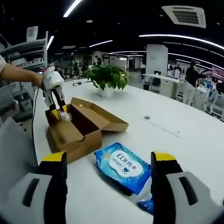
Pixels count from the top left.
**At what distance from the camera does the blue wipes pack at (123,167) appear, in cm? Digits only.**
24.7

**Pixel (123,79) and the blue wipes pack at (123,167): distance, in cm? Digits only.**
73.2

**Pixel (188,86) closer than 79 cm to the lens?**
No.

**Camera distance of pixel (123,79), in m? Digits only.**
0.827

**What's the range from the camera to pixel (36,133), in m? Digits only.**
0.392

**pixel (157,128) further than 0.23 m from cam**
Yes.

